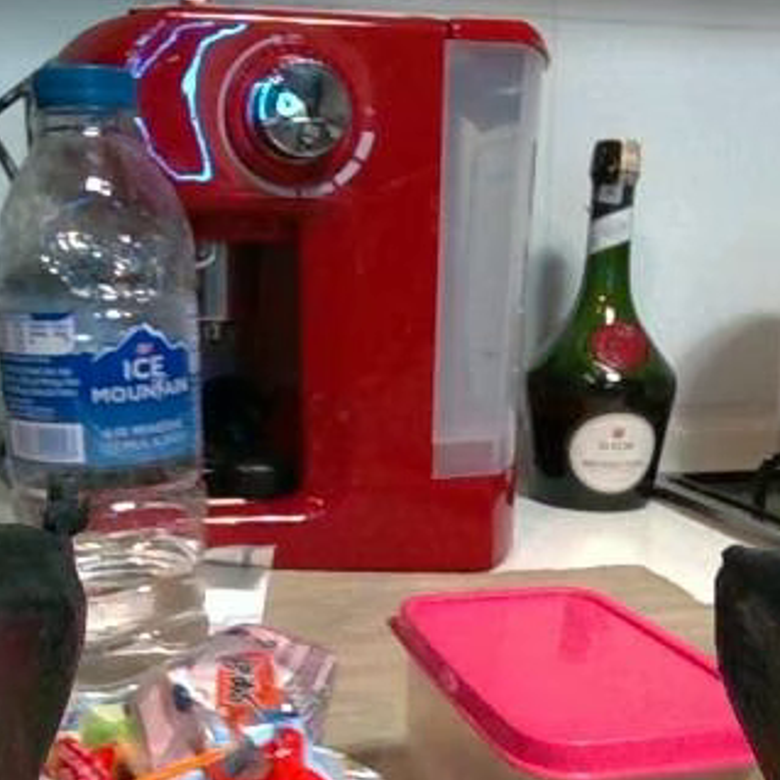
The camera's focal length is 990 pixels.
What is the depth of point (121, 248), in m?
0.284
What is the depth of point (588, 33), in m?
0.701
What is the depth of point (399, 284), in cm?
49.0
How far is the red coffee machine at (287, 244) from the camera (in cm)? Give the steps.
Real size ≈ 25.4 cm
Opposite edges: (266, 545), (305, 11)
Size in pixels = √((305 - 266)² + (545 - 11)²) = 535 px
Distance = focal length · real size / size in pixels = 990 · 25.4 / 535 = 47.0 cm
